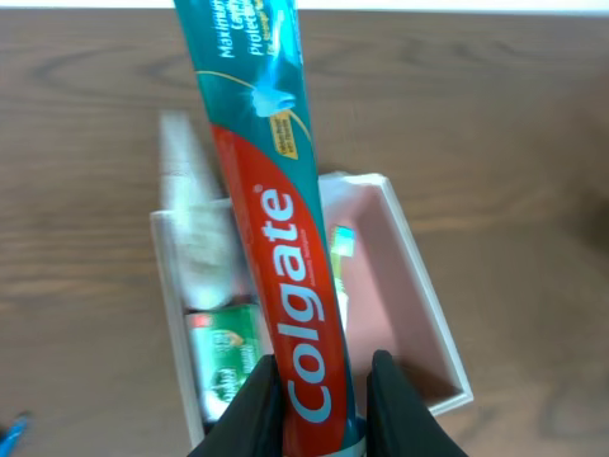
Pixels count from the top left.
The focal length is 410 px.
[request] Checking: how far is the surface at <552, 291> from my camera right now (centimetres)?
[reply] 45.1
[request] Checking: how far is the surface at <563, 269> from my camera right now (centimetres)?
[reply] 46.6
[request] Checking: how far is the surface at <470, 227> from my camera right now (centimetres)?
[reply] 46.6
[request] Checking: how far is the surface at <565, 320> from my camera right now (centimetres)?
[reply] 43.9
